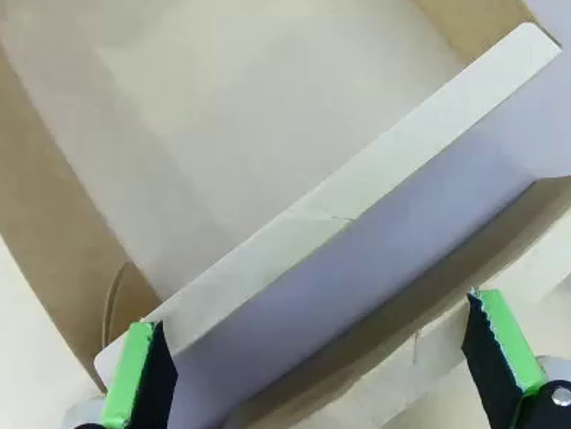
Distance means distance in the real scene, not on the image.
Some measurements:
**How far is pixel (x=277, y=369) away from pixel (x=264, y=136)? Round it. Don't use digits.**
Eleven centimetres

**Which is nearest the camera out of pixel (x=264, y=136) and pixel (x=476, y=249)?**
Pixel (x=476, y=249)

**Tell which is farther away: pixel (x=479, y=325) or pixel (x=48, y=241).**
Pixel (x=48, y=241)

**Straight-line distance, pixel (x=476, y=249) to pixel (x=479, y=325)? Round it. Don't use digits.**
Seven centimetres

